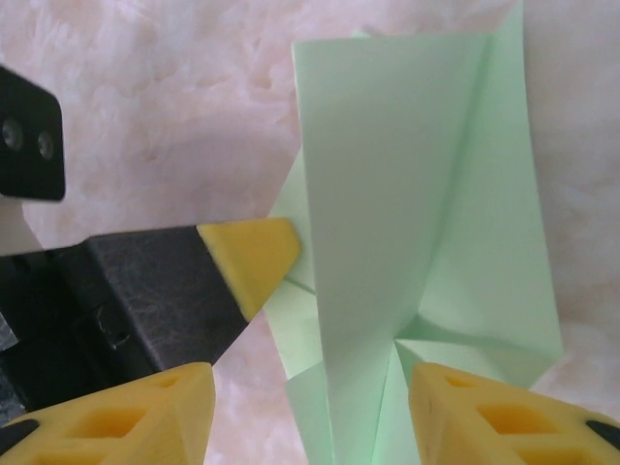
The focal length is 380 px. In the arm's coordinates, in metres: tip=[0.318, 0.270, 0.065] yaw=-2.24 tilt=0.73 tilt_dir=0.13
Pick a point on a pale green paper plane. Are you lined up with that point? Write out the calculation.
Pale green paper plane: pixel (410, 198)
Going straight down, the gripper lands at: (393, 337)
Error right in the picture ≈ 0.009 m
Error up in the picture ≈ 0.050 m
Picture right, in the arm's axes = (cos(yaw), sin(yaw)) = (cos(-2.24), sin(-2.24)) = (-0.620, -0.784)
Picture up, in the arm's axes = (-sin(yaw), cos(yaw)) = (0.784, -0.620)
Move = error right × picture right + error up × picture up = 0.009 × (-0.620, -0.784) + 0.050 × (0.784, -0.620) = (0.034, -0.038) m
New position = tip + move = (0.318, 0.270) + (0.034, -0.038) = (0.352, 0.232) m
Length of the move = √(0.034² + (-0.038)²) = 0.051 m
Lined up (within 0.02 m)? 0.051 ≥ 0.02, so no
